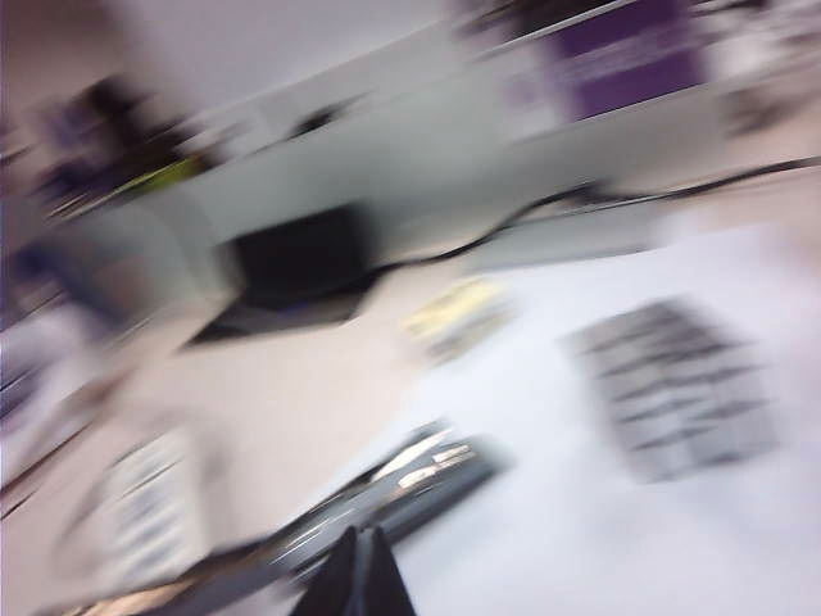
Approach-axis distance from fingertips to the dark grey stapler located at (386, 489), please. Reply in plain English. -> The approach-axis offset between the TCP and the dark grey stapler located at (386, 489) is 6 inches.
